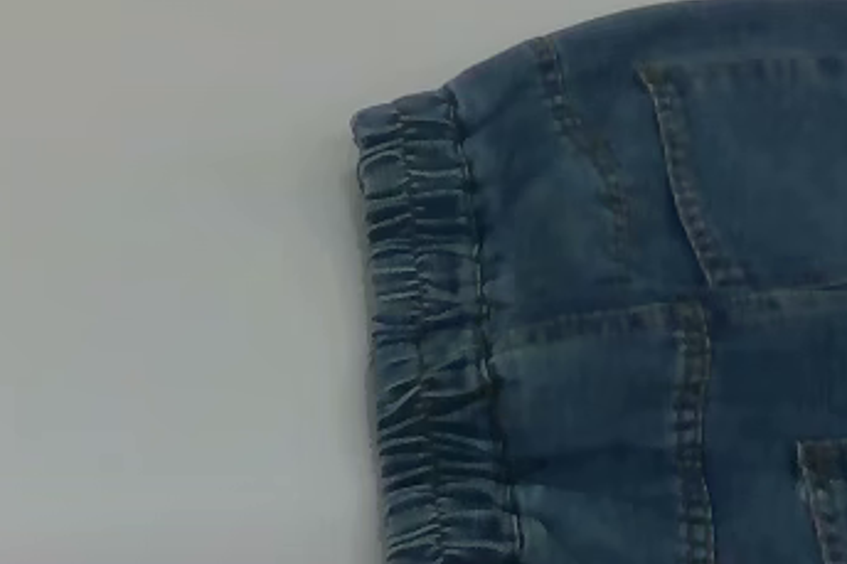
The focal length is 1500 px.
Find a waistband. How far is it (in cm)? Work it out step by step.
Location: (439, 392)
Opposite edges: (378, 391), (493, 379)
Span in pixels = √((493 - 378)² + (391 - 379)²) = 116 px
Real span ≈ 4.0 cm
Depth = focal length × real span / span in pixels = 1500 × 4.0 / 116 = 51.7 cm
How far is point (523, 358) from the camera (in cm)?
50.3
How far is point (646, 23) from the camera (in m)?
0.622
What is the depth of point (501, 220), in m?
0.558
